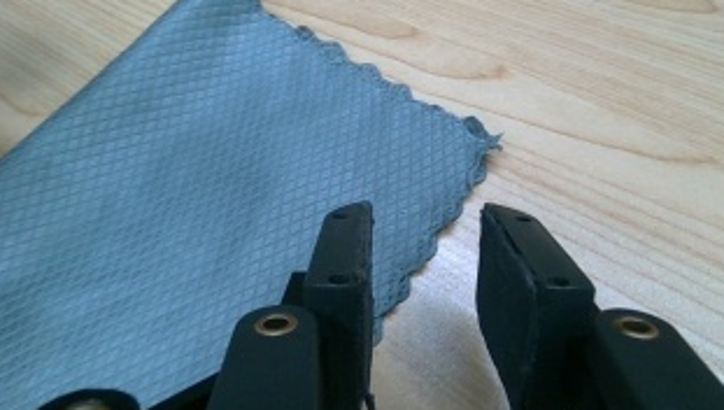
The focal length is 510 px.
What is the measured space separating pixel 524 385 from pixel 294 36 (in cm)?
14.2

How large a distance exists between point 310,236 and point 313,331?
0.068 meters

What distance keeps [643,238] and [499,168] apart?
1.64 inches

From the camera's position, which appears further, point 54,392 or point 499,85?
point 499,85

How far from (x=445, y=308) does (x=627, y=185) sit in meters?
0.062

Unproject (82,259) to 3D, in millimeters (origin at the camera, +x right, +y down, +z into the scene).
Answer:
(-75, 15, 139)

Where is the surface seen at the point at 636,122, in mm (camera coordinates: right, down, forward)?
(81, -24, 145)

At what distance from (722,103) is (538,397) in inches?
4.91

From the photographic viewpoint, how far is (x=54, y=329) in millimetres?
130

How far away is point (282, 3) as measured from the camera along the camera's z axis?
7.39 inches

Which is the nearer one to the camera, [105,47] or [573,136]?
[573,136]

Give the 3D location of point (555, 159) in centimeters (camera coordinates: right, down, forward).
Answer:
(5.5, -1.3, 14.1)

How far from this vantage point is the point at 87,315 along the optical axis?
0.131 metres

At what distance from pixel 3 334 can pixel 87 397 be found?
0.292 ft

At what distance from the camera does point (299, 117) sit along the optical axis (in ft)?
0.519

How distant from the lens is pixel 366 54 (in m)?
0.170

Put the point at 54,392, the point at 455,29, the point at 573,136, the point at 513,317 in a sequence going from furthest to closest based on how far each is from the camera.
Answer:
the point at 455,29 > the point at 573,136 > the point at 54,392 > the point at 513,317

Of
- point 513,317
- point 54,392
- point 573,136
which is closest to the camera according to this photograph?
point 513,317

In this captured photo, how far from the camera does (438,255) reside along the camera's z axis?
0.427ft

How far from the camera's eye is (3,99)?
17.6 centimetres

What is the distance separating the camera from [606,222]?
0.130m

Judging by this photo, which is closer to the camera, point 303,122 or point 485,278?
point 485,278

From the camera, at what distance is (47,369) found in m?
0.124
